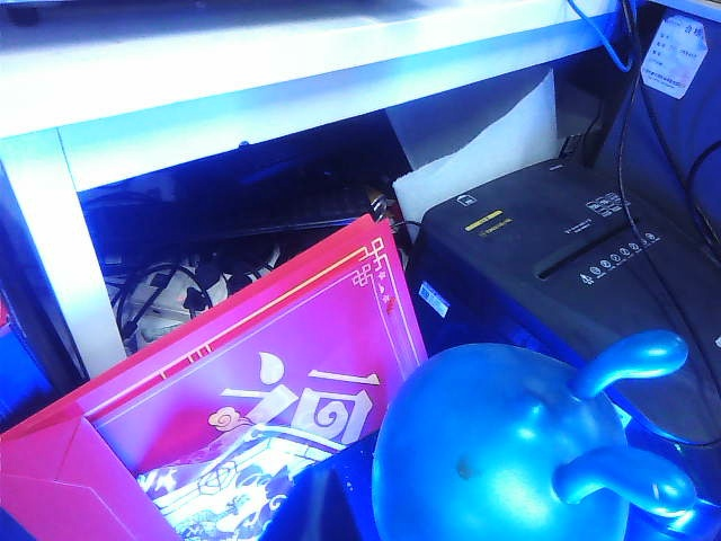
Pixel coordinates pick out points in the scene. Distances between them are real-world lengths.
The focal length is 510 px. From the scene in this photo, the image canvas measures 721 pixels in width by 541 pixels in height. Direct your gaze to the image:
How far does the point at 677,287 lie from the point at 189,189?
70.3 centimetres

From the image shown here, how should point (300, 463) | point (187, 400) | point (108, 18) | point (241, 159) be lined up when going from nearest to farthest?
point (108, 18) → point (187, 400) → point (300, 463) → point (241, 159)

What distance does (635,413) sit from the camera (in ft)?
1.642

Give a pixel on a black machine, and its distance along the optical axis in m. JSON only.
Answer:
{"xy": [541, 259], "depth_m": 0.595}

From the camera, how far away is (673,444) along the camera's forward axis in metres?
0.497

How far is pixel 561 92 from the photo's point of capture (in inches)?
31.20

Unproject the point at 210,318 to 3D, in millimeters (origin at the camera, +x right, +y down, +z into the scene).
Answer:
(-144, 42, 462)

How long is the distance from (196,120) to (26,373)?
23.1 centimetres

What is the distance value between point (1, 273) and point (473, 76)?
0.508 meters

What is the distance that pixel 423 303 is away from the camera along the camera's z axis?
708 millimetres

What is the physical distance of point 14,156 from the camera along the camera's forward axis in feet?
1.069

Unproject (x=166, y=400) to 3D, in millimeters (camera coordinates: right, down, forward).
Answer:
(-184, 116, 464)

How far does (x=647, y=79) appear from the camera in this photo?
0.692 m

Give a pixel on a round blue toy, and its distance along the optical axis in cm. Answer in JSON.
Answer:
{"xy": [496, 452], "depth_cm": 31.7}

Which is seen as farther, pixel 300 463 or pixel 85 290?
pixel 300 463

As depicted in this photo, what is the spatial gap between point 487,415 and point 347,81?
328 mm

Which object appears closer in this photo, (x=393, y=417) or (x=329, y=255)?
(x=393, y=417)

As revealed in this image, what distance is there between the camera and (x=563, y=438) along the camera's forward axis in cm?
31.3

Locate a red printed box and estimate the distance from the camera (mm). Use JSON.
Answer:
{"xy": [265, 373], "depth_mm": 520}

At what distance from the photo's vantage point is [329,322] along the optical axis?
54.3 cm
